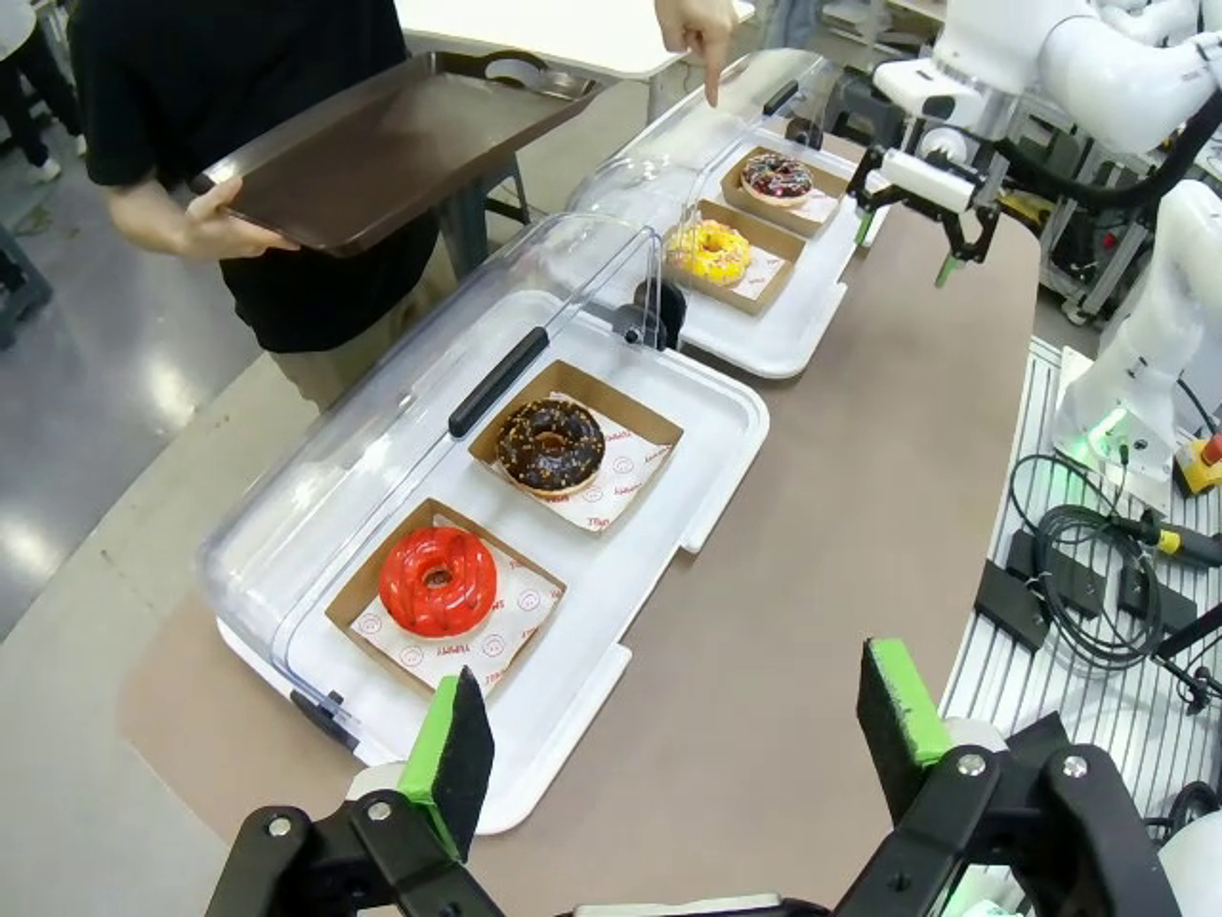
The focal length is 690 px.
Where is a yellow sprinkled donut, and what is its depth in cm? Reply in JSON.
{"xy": [711, 249], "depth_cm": 75.4}
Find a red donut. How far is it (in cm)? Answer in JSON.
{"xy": [440, 574], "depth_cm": 52.0}
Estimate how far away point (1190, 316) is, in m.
0.650
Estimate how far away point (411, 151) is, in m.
0.590
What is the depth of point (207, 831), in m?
1.049
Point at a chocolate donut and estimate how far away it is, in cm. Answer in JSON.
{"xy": [548, 444], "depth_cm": 59.5}
